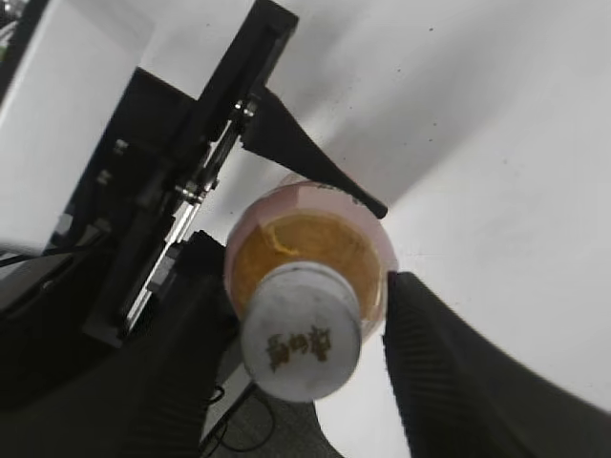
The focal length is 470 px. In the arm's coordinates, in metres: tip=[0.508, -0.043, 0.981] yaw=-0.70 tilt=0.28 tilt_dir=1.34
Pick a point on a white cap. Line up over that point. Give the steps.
White cap: at (301, 329)
Spot straight below the gripper: (303, 309)
Gap right in the image ≈ 0.002 m
Gap up in the image ≈ 0.003 m
Image right, in the arm's axes = (cos(yaw), sin(yaw)) = (cos(-0.70), sin(-0.70)) = (0.765, -0.644)
Image up, in the arm's axes = (-sin(yaw), cos(yaw)) = (0.644, 0.765)
Move = gap right * image right + gap up * image up = 0.002 * (0.765, -0.644) + 0.003 * (0.644, 0.765) = (0.003, 0.001) m
Target = tip + move = (0.508, -0.043) + (0.003, 0.001) = (0.511, -0.042) m
Distance to move = sqrt(0.003^2 + 0.001^2) = 0.003 m
Already lined up (within 0.02 m)? 0.003 < 0.02, so yes
